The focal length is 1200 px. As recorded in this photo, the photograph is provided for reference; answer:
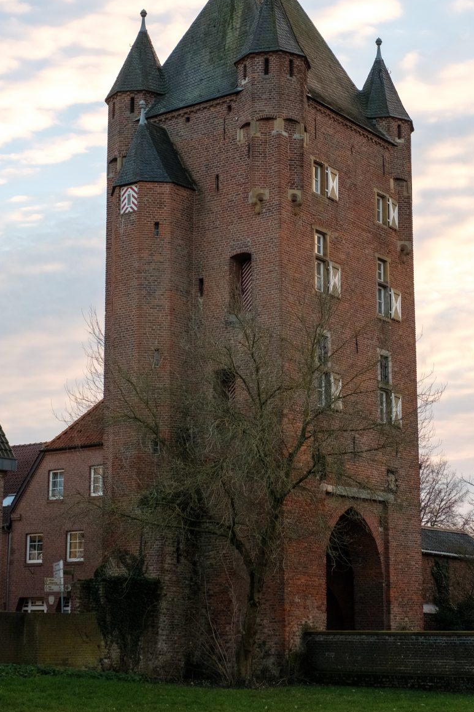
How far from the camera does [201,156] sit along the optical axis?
3674cm

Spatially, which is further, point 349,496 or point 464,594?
point 464,594

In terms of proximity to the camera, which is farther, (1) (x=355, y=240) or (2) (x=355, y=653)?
(1) (x=355, y=240)

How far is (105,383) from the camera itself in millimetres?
34923

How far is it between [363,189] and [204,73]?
20.9ft

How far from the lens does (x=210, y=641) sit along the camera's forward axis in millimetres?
32886

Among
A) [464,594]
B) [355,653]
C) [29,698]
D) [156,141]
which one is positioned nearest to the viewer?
[29,698]

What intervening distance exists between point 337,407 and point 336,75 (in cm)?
1374

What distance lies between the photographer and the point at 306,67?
36.1 metres

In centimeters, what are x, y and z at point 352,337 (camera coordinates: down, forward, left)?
(-55, 3625, -350)

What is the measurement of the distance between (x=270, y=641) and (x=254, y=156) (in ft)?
45.1

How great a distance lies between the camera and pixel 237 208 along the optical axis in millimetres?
35311

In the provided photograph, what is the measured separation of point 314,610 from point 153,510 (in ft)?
19.3

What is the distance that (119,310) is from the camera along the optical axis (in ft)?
115

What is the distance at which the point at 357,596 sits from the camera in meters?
37.5

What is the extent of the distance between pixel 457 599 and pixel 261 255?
51.9ft

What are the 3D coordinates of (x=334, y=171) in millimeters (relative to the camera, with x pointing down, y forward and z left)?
(-5825, 37631, -3091)

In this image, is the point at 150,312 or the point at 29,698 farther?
the point at 150,312

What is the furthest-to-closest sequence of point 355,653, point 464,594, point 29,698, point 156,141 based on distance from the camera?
point 464,594 > point 156,141 > point 355,653 > point 29,698

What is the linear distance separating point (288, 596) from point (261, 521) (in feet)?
11.5

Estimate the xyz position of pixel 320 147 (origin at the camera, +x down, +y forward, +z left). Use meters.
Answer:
(-6.48, 37.12, -2.61)

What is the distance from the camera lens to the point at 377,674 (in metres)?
29.9

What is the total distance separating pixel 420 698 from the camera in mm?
26158
